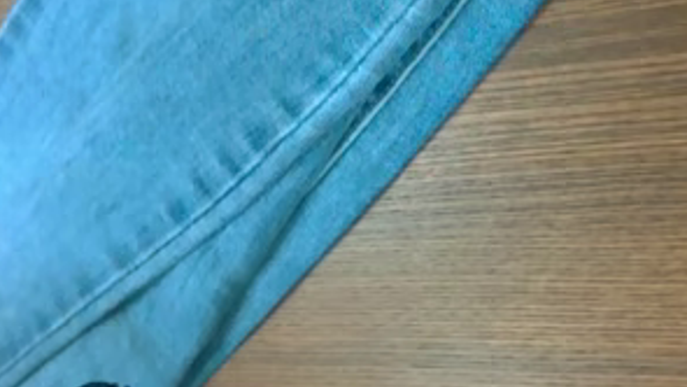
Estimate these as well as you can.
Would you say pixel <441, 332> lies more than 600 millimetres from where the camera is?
No
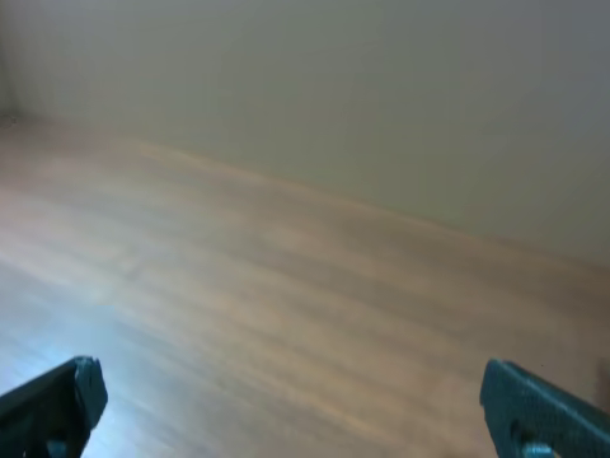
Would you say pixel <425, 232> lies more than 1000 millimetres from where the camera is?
No
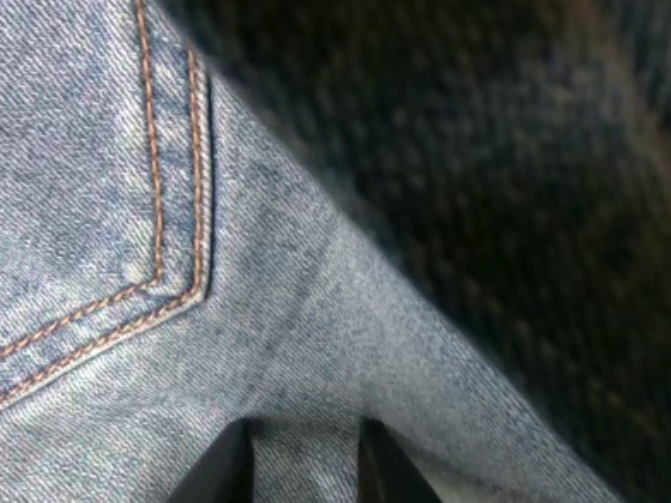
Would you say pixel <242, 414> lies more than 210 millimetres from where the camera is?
No
